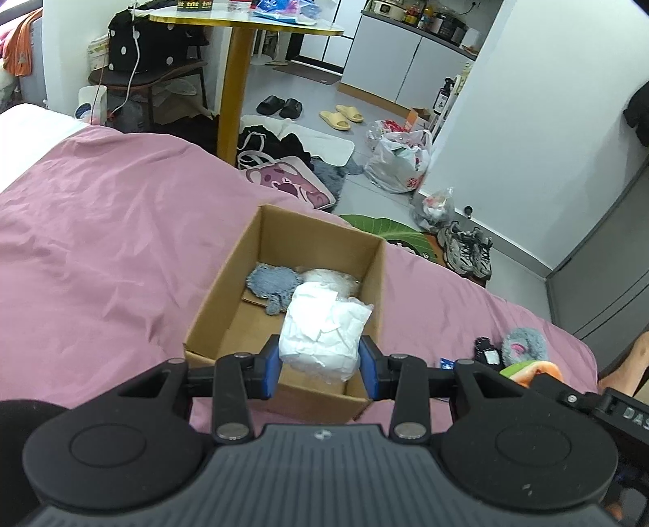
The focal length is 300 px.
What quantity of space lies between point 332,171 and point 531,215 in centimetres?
98.2

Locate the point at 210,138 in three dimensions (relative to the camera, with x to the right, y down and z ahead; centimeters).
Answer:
(-44.6, -49.5, 106.7)

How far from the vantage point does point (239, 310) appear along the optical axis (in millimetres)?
336

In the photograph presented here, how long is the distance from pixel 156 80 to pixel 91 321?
0.98 metres

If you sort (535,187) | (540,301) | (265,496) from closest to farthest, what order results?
(265,496) < (535,187) < (540,301)

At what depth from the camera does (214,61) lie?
44.53 inches

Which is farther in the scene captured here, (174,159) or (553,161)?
(553,161)

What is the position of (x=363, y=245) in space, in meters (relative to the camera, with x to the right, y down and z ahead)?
(0.045, -0.021, 0.346)

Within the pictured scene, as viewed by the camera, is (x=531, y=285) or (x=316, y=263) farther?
(x=531, y=285)

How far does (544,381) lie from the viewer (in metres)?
0.15

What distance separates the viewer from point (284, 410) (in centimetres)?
24.8

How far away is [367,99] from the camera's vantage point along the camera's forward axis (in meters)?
2.15

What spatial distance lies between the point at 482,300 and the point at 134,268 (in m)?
0.51

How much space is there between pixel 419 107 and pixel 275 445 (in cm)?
249.5

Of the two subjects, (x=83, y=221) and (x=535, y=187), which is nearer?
(x=83, y=221)

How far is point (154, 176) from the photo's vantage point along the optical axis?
0.43m

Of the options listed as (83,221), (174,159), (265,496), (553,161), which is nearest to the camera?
(265,496)

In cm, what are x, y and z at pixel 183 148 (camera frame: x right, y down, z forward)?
(-25.6, -21.0, 48.1)

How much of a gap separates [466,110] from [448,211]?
1.450ft

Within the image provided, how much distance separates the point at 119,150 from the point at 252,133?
2.469ft

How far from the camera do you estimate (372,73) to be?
200.5 cm

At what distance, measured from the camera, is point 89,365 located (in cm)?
23.6

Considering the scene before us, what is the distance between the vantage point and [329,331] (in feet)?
0.44
